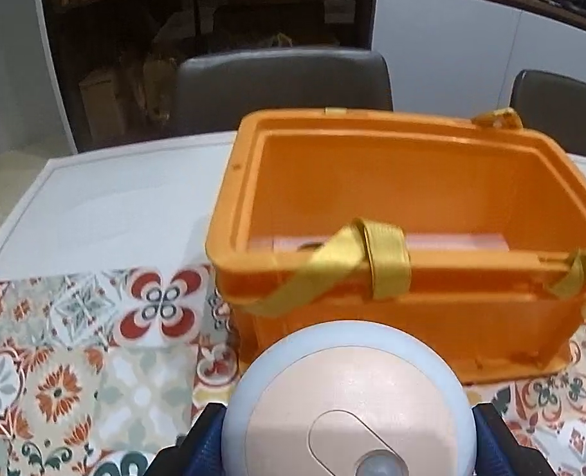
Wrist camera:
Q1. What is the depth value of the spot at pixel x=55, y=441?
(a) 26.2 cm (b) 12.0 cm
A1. (a)

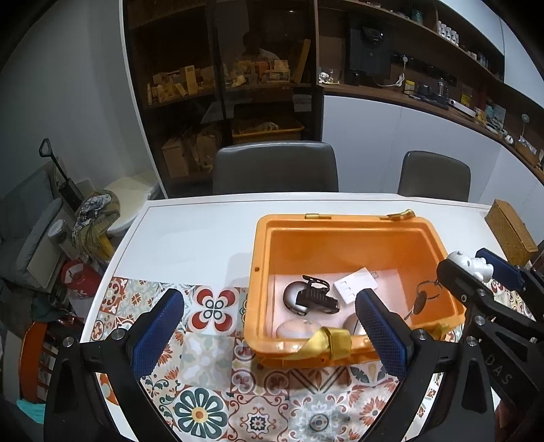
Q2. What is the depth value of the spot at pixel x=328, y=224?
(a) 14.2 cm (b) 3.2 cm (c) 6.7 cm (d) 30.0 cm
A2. (d)

